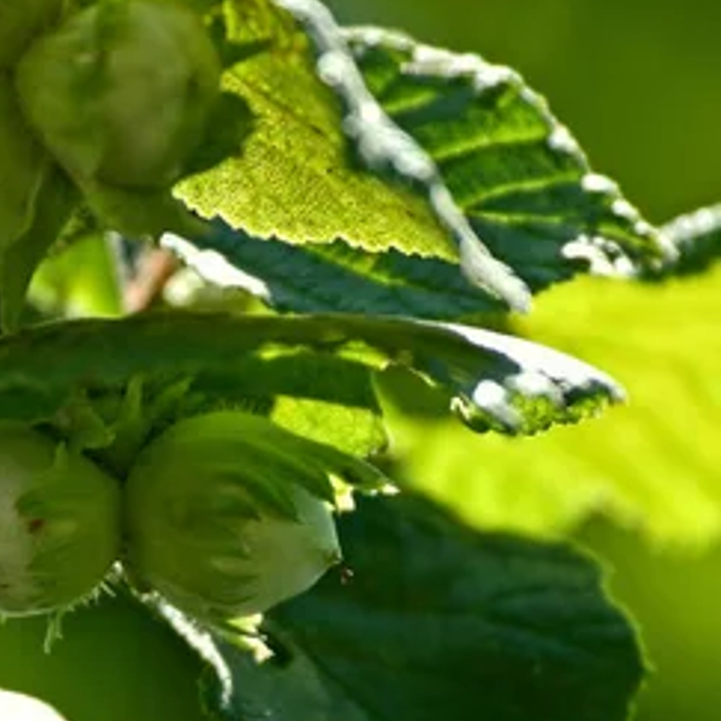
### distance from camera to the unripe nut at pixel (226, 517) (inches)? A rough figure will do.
It's 14in away.

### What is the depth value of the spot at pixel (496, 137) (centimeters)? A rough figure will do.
I'd estimate 38cm.

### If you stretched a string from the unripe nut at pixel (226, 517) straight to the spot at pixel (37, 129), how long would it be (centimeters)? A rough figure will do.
approx 4cm

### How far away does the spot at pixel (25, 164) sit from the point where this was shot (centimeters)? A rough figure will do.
I'd say 34cm.

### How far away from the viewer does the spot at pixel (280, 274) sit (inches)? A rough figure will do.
The depth is 15in.

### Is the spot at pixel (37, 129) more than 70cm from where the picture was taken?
nope

